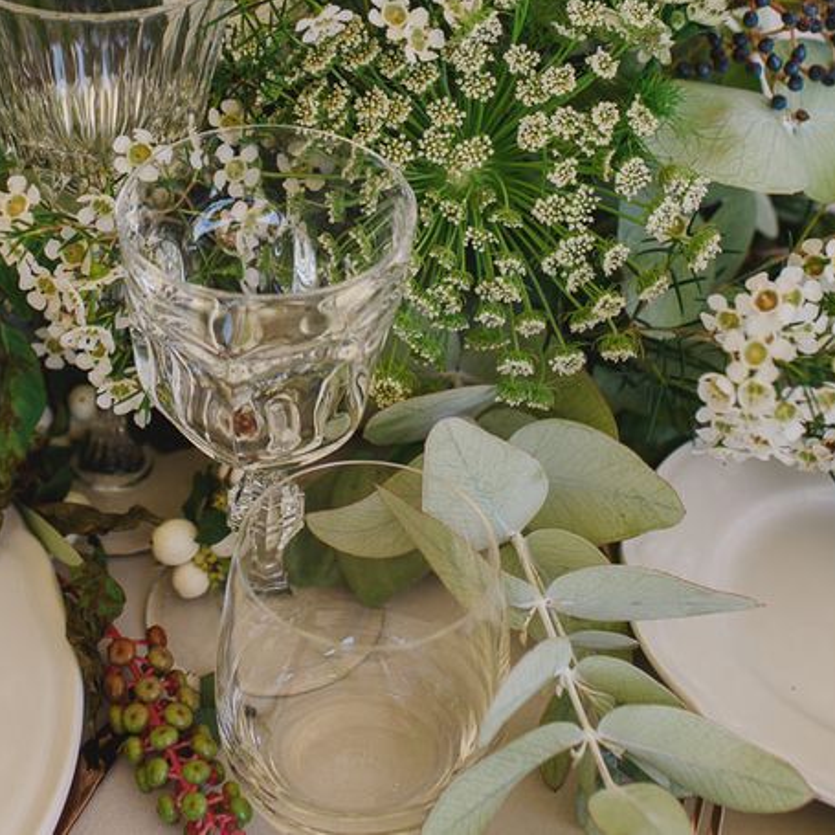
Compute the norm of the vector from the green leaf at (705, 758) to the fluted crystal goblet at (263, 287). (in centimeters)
Around 17.9 cm.
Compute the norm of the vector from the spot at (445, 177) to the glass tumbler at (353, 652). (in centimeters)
Around 14.2 cm.
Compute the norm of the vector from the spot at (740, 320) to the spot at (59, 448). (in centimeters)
Around 22.0 cm.
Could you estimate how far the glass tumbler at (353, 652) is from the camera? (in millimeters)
Around 611 mm.
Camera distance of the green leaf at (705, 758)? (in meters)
Around 0.574 m.
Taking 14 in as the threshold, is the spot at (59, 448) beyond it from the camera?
Yes.
